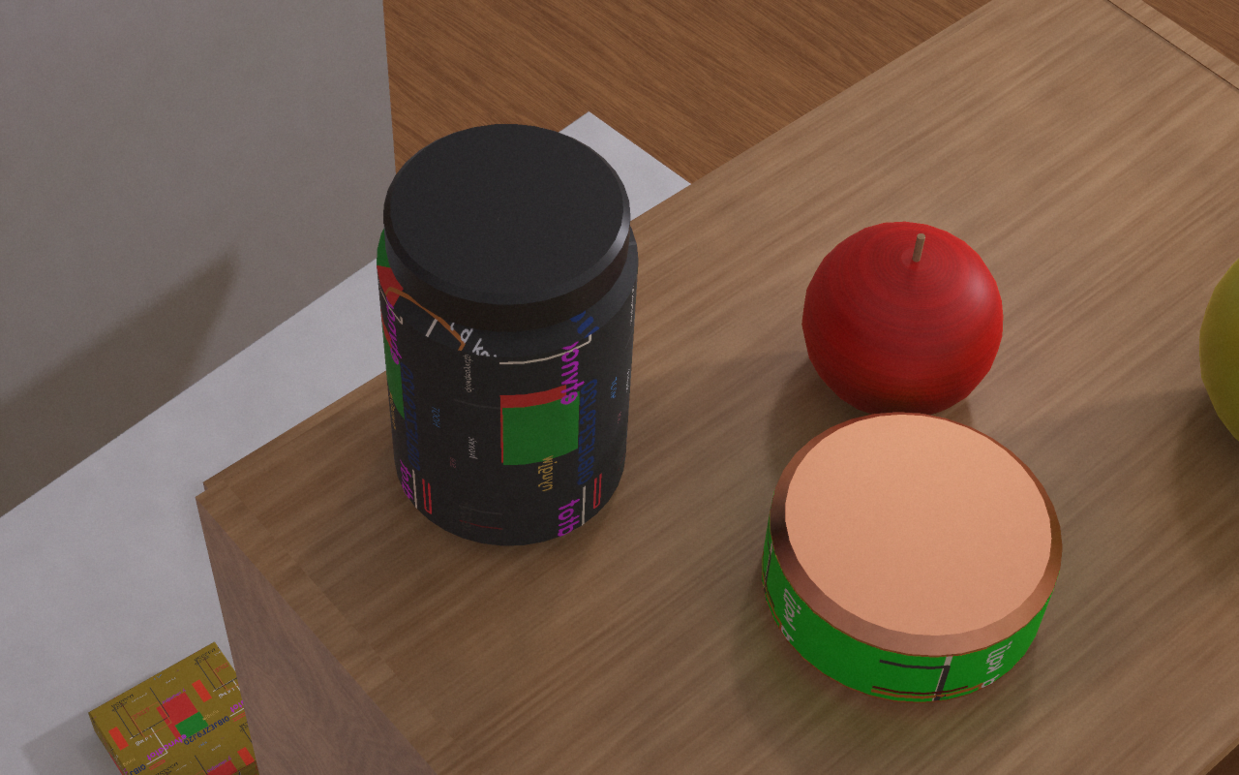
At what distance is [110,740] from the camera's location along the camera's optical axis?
3.570ft

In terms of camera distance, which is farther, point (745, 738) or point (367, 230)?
point (367, 230)

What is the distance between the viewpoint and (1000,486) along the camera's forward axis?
0.578m

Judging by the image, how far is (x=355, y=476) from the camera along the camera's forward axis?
0.615m

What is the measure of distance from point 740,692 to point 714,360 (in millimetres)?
124

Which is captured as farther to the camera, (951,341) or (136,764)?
(136,764)

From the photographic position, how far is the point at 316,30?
1.549 metres

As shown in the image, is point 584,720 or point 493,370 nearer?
point 493,370

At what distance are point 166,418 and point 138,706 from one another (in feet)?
0.729

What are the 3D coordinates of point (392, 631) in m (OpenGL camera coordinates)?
(-0.067, -0.072, -0.581)

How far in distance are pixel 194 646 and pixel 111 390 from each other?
0.521 m

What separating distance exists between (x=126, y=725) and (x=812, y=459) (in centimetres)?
63.3

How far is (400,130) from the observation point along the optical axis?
266.5 cm

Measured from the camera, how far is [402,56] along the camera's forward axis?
108.44 inches

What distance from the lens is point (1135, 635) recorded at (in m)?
0.589

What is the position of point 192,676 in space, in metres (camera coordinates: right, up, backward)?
(-0.242, -0.163, -1.115)

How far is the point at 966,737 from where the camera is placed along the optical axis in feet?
1.856
